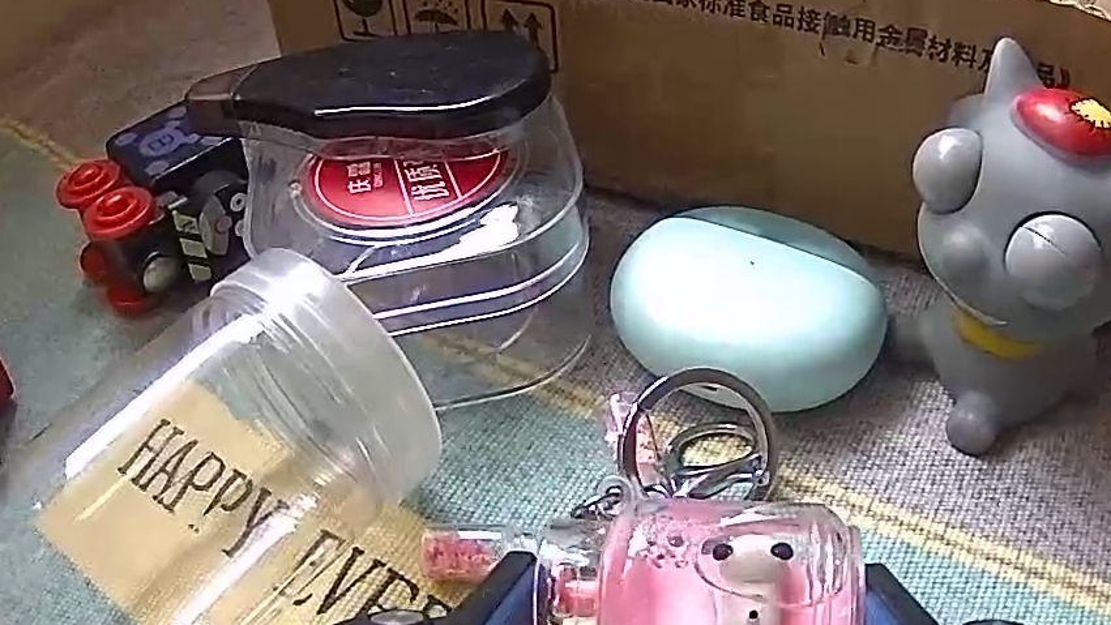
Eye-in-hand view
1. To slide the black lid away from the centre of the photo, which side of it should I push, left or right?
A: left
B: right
B: right
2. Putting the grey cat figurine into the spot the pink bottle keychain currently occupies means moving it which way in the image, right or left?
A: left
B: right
A: left
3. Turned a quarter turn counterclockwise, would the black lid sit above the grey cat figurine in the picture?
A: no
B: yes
A: no
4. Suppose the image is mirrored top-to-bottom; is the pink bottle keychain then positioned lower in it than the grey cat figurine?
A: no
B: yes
A: no
